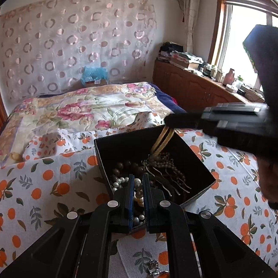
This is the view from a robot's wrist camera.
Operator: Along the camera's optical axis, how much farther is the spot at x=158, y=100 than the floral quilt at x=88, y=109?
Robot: About 248 mm.
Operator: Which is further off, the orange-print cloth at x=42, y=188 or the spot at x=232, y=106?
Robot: The orange-print cloth at x=42, y=188.
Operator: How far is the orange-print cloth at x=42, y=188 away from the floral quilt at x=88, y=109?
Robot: About 817 mm.
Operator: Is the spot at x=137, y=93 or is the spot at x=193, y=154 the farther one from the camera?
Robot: The spot at x=137, y=93.
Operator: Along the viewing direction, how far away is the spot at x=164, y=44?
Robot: About 1657 mm.
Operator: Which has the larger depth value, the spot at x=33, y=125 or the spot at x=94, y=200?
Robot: The spot at x=33, y=125.
